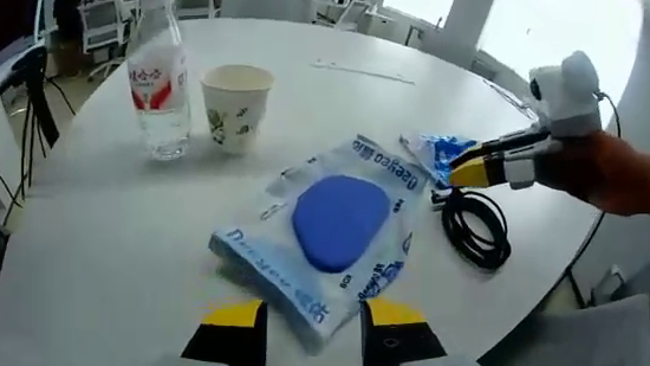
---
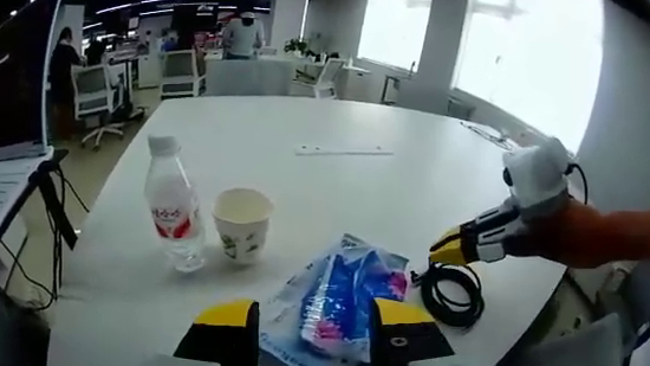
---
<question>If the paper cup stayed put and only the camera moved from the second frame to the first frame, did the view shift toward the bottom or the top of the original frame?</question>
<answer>the bottom</answer>
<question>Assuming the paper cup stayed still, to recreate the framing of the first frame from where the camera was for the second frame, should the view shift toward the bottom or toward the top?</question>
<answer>toward the bottom</answer>
